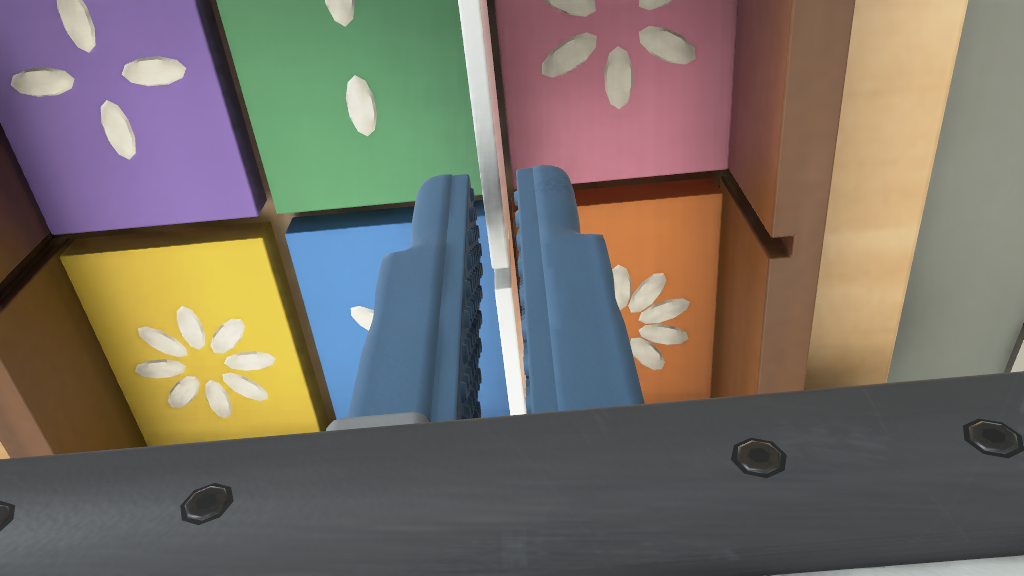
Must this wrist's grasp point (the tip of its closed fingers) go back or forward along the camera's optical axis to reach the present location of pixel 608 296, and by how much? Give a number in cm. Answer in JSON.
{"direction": "back", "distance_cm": 4.6}

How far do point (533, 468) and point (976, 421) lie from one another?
0.041 m

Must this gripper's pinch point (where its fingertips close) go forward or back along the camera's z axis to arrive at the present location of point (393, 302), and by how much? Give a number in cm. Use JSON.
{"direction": "back", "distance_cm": 4.3}

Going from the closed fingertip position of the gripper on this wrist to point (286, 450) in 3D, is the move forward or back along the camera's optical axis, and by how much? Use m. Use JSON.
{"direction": "back", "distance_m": 0.086}

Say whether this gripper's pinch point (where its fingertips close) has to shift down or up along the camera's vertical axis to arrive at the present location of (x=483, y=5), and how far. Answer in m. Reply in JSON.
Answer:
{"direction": "up", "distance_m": 0.043}

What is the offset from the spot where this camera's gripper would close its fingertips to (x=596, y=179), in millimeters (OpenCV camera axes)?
(25, -13, 42)

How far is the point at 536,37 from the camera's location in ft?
0.606

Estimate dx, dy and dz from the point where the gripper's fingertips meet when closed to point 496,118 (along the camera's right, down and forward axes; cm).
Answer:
(-0.1, -2.4, 1.8)

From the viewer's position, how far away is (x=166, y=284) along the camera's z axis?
21.9 cm

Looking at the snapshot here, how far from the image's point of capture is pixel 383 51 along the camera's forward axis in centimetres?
18.6

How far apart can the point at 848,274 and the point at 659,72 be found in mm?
92

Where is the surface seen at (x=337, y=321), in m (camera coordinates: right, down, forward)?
(-0.050, 0.010, 0.227)

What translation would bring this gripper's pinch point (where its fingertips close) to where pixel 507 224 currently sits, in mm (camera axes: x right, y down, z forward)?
(2, 0, 28)

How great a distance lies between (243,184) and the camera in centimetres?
20.3

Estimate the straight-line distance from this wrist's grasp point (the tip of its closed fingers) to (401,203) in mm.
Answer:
62

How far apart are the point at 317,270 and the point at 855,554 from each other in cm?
17.7

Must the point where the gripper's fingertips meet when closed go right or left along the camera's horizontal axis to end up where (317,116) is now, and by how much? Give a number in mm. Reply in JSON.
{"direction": "left", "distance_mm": 45}

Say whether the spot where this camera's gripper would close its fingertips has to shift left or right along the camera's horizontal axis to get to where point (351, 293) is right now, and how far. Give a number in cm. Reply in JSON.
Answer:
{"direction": "left", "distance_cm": 4.2}

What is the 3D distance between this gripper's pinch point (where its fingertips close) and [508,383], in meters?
0.051

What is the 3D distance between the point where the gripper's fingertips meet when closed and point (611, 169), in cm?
5.2
